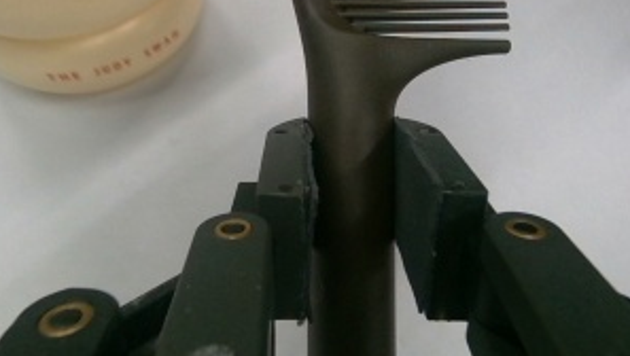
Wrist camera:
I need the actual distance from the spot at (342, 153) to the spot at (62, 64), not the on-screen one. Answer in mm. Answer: 132
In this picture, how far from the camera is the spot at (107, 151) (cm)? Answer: 18.0
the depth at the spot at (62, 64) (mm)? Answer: 167
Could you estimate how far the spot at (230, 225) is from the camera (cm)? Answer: 7.1
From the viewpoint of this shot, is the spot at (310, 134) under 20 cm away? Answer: yes
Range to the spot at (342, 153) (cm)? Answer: 8.9
